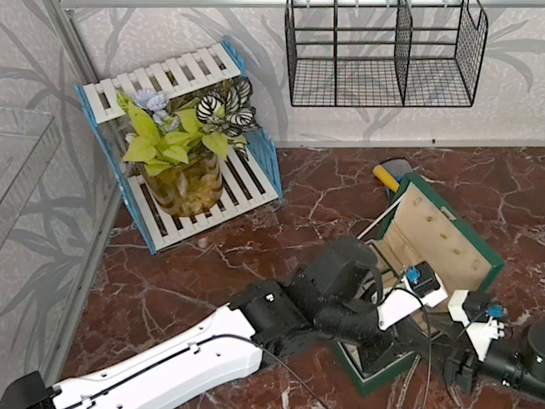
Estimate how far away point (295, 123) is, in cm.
122.8
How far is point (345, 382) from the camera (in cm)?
87.7
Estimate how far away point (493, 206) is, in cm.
112.3
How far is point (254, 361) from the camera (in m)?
0.52
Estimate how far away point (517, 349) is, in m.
0.68
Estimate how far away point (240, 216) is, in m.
1.10
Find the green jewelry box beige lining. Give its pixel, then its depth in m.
(428, 250), 0.901 m
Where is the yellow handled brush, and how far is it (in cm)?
(389, 172), 115.4 cm
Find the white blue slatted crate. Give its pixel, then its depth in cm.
(183, 144), 89.3 cm
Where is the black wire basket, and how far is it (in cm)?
(347, 48), 107.5 cm
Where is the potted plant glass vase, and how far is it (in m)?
(180, 151), 0.867 m
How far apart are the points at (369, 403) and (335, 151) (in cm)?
58.5
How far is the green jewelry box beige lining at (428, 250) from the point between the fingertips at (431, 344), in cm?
23.2
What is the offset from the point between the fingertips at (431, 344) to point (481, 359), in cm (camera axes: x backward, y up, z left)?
2.5, -1.1, -6.1
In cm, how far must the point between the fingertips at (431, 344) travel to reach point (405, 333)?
8.8
